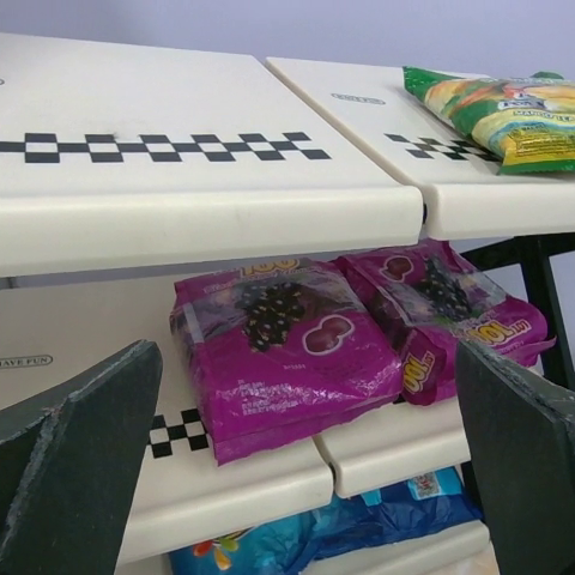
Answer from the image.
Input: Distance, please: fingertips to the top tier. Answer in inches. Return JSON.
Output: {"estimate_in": 5.1}
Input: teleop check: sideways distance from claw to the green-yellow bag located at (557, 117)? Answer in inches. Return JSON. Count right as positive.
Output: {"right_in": 5.4}
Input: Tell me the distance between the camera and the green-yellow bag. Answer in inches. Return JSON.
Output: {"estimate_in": 11.1}
